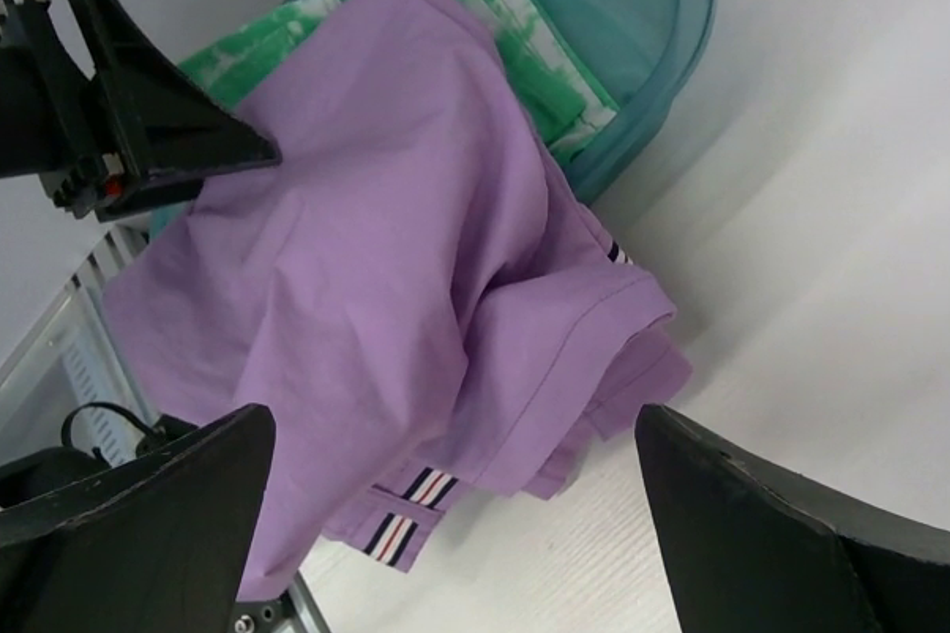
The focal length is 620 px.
<question>On which side, left or right, of the fingers is the purple cloth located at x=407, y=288? Tell me briefly.</question>
<answer>From what I can see, left.</answer>
<question>Given the gripper's current pointing direction, how far ahead of the fingertips is the purple cloth? Tell me briefly.</question>
<answer>8.5 cm along the approach axis.</answer>
